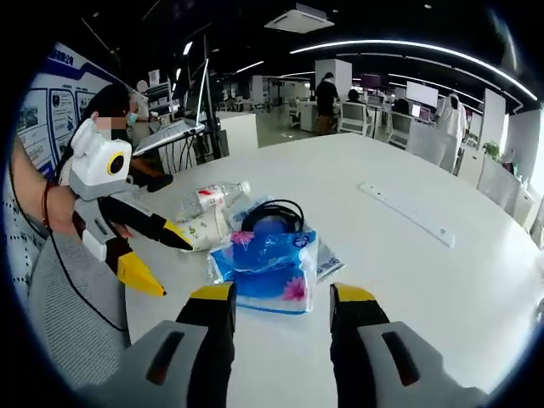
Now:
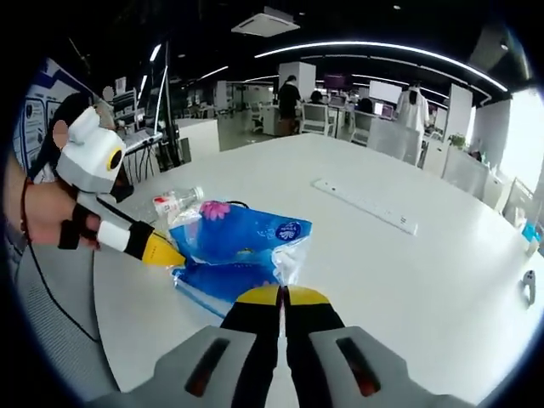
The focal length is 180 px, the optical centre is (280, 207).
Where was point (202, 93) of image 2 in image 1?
[238, 86]
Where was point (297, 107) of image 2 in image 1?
[335, 105]
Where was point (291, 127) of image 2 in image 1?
[329, 125]
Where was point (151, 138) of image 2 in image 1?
[193, 130]
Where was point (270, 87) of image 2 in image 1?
[307, 84]
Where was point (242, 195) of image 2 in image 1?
[289, 194]
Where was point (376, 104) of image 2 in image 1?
[414, 106]
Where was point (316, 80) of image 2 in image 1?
[353, 78]
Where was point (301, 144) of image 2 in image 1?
[340, 143]
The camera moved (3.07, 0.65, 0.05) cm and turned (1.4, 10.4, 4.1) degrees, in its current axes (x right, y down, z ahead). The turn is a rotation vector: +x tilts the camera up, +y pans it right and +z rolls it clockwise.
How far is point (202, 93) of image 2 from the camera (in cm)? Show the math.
Same point in image 1: (238, 86)
Lens distortion: too large to triangulate
Depth by eye ≈ 433.9 cm
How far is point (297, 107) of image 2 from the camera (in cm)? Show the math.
Same point in image 1: (335, 105)
Lens distortion: too large to triangulate
Depth by eye ≈ 323.3 cm
